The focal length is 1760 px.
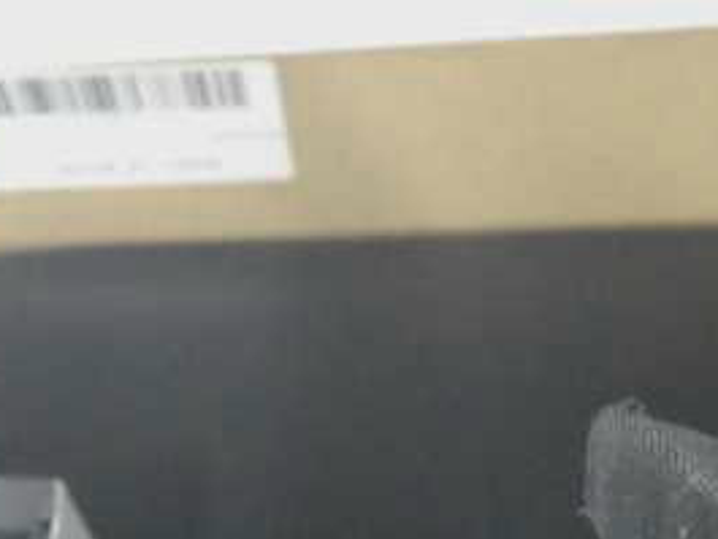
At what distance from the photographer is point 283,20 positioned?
0.31m

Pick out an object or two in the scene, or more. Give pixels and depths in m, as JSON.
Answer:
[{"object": "barcode label", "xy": [117, 120], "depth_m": 0.366}]

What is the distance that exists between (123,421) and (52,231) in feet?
0.17

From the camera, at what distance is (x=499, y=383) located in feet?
1.24

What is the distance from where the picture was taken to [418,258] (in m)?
0.40

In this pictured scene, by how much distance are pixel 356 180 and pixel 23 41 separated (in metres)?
0.10

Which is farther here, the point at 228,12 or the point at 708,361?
the point at 708,361

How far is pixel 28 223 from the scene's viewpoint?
39.9cm

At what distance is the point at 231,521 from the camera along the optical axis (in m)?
0.36

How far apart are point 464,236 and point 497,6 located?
104 mm

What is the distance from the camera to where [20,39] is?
1.026 ft

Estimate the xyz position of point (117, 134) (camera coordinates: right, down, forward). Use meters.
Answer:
(-0.051, -0.028, 0.371)

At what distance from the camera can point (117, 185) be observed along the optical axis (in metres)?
0.39

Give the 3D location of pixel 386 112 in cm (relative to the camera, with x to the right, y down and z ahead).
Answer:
(0.5, -3.2, 36.6)

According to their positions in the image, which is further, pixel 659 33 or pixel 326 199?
pixel 326 199

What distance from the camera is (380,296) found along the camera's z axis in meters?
0.39

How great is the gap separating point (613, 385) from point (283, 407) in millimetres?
70
